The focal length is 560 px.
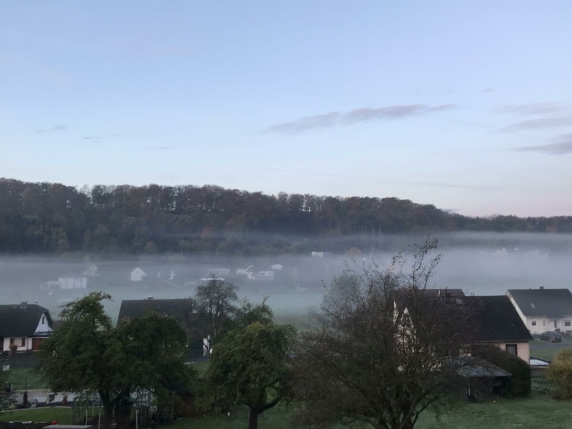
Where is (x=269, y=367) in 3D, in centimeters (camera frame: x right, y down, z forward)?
(-59, 553, 2031)

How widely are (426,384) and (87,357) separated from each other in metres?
14.2

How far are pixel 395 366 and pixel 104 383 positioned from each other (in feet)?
45.2

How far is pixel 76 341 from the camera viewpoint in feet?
72.7

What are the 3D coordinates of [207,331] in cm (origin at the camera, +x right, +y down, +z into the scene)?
(-596, 880, 4250)

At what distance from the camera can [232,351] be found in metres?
21.0

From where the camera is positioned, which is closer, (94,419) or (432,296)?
(432,296)

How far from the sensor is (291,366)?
1898 cm

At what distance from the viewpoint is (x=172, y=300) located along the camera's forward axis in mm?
53594

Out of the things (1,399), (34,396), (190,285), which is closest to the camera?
(1,399)

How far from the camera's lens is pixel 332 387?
13.3 metres

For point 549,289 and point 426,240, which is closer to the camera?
point 426,240

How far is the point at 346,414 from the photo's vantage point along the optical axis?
13766mm

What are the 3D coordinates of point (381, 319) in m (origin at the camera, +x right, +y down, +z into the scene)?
(2.25, 2.48, 13.26)

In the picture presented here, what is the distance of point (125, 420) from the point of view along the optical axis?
23922mm

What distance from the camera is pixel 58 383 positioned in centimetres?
2208

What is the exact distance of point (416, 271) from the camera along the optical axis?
14531 mm

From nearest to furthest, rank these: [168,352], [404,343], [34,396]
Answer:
[404,343]
[168,352]
[34,396]

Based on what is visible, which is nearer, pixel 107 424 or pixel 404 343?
pixel 404 343

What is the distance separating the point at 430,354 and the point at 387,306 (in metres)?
1.50

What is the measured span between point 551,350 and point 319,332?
1565 inches

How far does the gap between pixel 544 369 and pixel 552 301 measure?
27663 millimetres

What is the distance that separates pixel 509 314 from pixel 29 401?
28179mm
